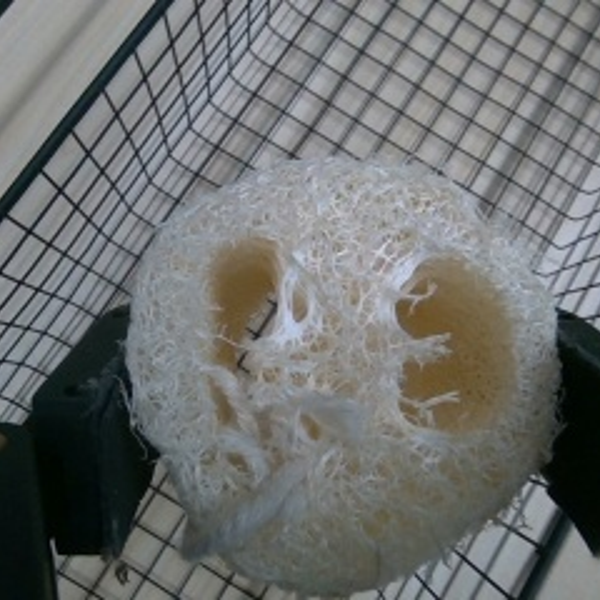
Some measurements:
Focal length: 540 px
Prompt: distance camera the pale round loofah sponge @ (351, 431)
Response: Maybe 72 mm.

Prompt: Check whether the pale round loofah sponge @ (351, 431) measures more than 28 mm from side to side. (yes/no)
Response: Yes

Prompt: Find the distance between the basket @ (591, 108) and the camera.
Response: That's 224 mm.

